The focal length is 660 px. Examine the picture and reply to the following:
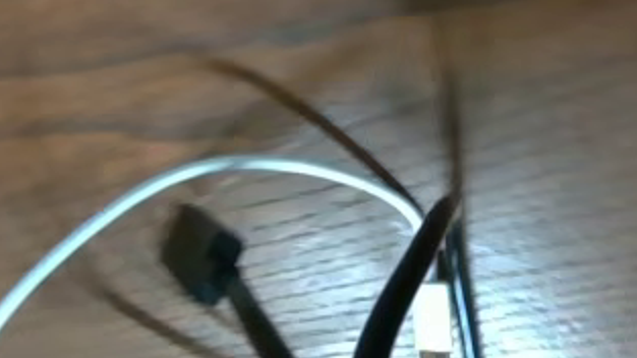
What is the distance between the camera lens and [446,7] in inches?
5.70

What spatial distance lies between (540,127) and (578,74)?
0.045 ft

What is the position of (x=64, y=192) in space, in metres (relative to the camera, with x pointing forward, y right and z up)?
(0.180, -0.067, -0.004)

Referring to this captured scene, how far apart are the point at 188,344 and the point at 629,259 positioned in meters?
0.120

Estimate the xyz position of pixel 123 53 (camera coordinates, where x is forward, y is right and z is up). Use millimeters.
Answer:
(165, -46, 29)

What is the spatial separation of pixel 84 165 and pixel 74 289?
0.038 meters

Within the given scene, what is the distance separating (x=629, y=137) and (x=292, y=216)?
81 mm

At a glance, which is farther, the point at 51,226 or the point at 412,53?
the point at 51,226

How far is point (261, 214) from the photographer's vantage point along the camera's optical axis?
6.67 inches

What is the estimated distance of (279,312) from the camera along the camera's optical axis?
177 millimetres

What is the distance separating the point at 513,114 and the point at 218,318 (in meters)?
0.095

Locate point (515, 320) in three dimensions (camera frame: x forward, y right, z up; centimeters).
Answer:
(16.3, 5.0, -3.6)

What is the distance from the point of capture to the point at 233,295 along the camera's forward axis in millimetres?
179

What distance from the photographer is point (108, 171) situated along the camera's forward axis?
0.576 ft

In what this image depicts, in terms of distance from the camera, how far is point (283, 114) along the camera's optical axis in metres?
0.160

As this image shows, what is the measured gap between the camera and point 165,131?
0.553ft

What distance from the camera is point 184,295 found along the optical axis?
182 millimetres

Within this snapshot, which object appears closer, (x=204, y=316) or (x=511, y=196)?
(x=511, y=196)

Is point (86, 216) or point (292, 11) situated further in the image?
point (86, 216)

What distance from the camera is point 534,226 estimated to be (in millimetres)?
154

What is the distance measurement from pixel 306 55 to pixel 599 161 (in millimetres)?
71
